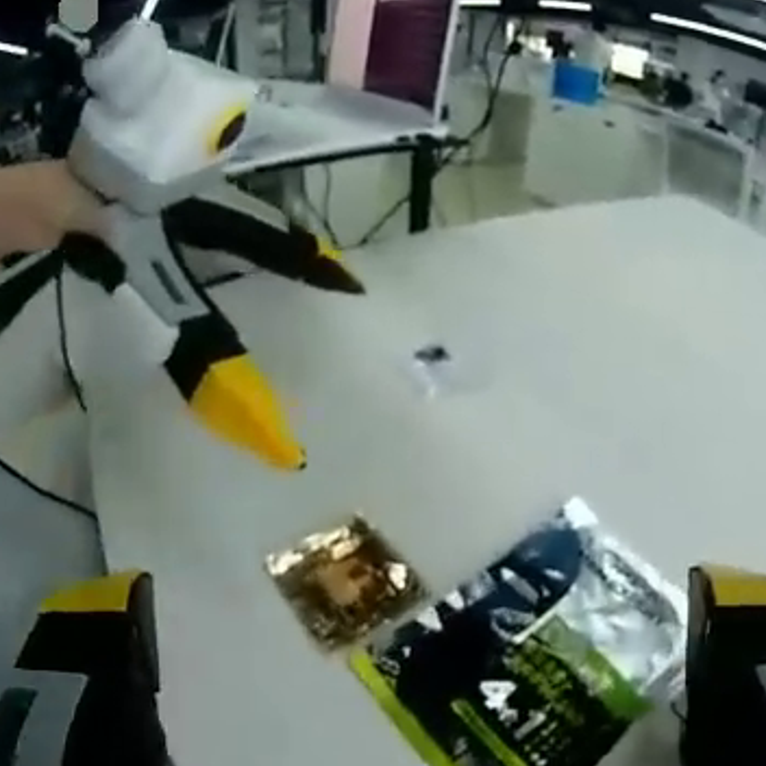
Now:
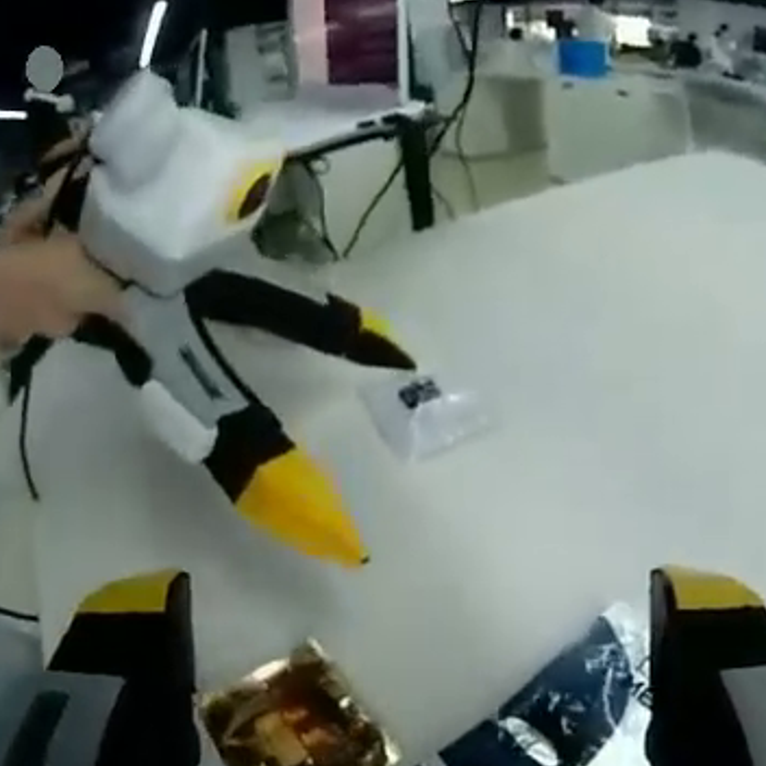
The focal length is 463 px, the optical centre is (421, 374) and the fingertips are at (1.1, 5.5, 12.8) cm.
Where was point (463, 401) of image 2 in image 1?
[463, 364]
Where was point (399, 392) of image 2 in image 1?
[414, 353]
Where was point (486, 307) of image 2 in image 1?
[480, 301]
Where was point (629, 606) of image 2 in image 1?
[584, 502]
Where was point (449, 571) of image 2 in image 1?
[456, 472]
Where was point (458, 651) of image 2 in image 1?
[463, 524]
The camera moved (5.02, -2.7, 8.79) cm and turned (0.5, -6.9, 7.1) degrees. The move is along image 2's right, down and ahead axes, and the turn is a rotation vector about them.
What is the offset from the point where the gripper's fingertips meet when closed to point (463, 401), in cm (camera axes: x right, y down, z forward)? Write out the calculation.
Same point in image 1: (463, 364)
Lens distortion: small
Corrected for the turn = (463, 364) rotated by (-0.5, 6.9, -7.1) degrees = (519, 359)
Parallax in x = 519 - 463 = 56 px
Pixels from centre = 519 - 421 = 98 px
Depth = (focal length * move right - pixels from centre * move ahead) / parallax = (463 * 5.02 - 98 * 8.79) / 56 = (2324.26 - 861.42) / 56 = 1462.84 / 56 = 26.1 cm
Right of the camera = (x - centre x) * depth / focal length = (463 - 421) * 26.1 / 463 = 2.4 cm
Down from the camera = (y - centre y) * depth / focal length = (401 - 374) * 26.1 / 463 = 1.5 cm
Offset = (right, down, depth) - fingertips = (2.4, 1.5, 26.1) - (1.1, 5.5, 12.8) = (1.3, -4.0, 13.3) cm
Is that point where the fingertips would close? no
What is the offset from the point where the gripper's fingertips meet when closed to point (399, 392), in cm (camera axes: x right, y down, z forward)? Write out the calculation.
Same point in image 1: (414, 353)
Lens distortion: small
Corrected for the turn = (414, 353) rotated by (-0.5, 6.9, -7.1) degrees = (467, 355)
Parallax in x = 467 - 399 = 68 px
Pixels from centre = 467 - 421 = 46 px
Depth = (focal length * move right - pixels from centre * move ahead) / parallax = (463 * 5.02 - 46 * 8.79) / 68 = (2324.26 - 404.34) / 68 = 1919.92 / 68 = 28.2 cm
Right of the camera = (x - centre x) * depth / focal length = (399 - 421) * 28.2 / 463 = -1.3 cm
Down from the camera = (y - centre y) * depth / focal length = (392 - 374) * 28.2 / 463 = 1.1 cm
Offset = (right, down, depth) - fingertips = (-1.3, 1.1, 28.2) - (1.1, 5.5, 12.8) = (-2.4, -4.4, 15.4) cm
Is that point where the fingertips would close? no
